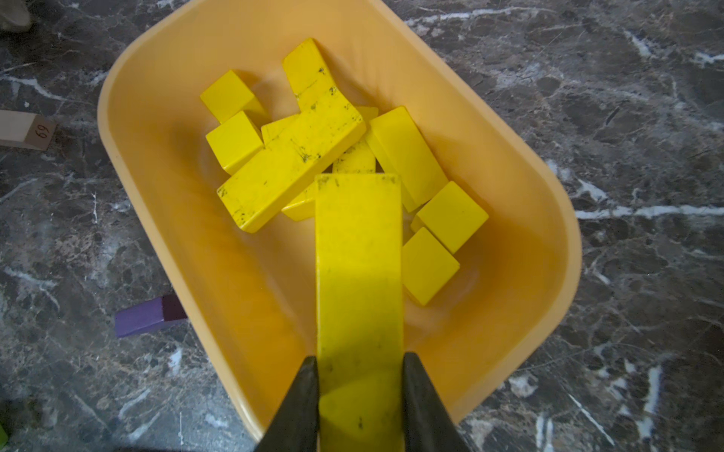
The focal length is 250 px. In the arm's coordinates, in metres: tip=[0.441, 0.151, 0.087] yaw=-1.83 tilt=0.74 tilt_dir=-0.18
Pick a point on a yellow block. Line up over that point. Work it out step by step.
Yellow block: pixel (358, 225)
Spot straight below the gripper: (361, 368)
Offset right in the image ~ 0.001 m
Offset up in the image ~ 0.046 m
Image right, in the arm's axes = (cos(yaw), sin(yaw)) = (cos(-1.83), sin(-1.83)) = (-0.256, -0.967)
Image up, in the arm's axes = (-sin(yaw), cos(yaw)) = (0.967, -0.256)
Move = offset right * image right + offset up * image up = 0.001 * (-0.256, -0.967) + 0.046 * (0.967, -0.256) = (0.044, -0.013) m
Target = tip + move = (0.441, 0.151) + (0.044, -0.013) = (0.485, 0.138) m
Distance to move = sqrt(0.044**2 + (-0.013)**2) = 0.046 m
Lined up to begin with (within 0.02 m)? 0.046 >= 0.02, so no
